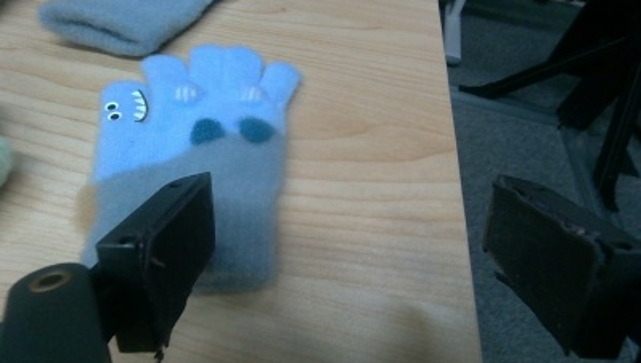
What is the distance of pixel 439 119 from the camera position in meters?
0.180

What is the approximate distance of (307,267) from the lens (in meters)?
0.122

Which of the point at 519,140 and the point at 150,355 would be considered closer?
the point at 150,355

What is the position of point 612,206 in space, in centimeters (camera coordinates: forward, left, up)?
(101.3, -84.1, -7.2)

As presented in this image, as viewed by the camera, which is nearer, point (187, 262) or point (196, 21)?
point (187, 262)

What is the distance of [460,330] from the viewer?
0.377 feet

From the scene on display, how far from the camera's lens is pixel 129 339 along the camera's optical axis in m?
0.065

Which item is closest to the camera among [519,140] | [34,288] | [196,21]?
[34,288]

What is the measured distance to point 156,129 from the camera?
13.8 cm

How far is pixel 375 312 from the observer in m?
0.115

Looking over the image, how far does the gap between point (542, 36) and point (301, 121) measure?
1.928 metres

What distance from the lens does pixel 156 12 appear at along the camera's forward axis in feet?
0.601

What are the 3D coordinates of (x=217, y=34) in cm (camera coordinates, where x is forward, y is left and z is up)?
(20.3, 6.0, 8.6)

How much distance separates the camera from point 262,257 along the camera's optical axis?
0.112 m

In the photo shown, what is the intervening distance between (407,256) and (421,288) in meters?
0.012

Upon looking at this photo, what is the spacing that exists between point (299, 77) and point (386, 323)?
12.2 centimetres

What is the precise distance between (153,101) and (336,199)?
0.292 feet
